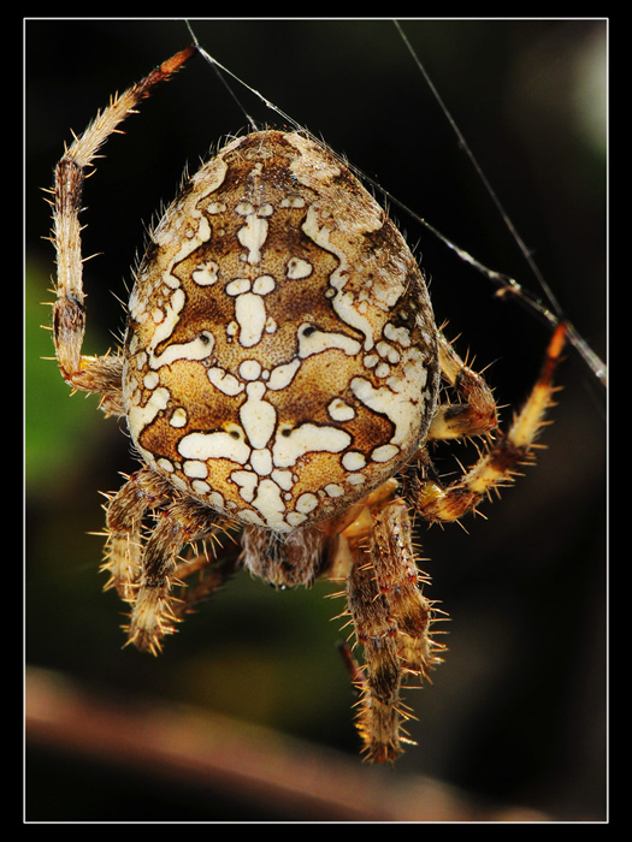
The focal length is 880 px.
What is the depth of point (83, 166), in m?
0.026
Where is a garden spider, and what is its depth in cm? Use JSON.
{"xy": [279, 398], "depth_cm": 2.4}
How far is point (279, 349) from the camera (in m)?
0.023
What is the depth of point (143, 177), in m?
0.035
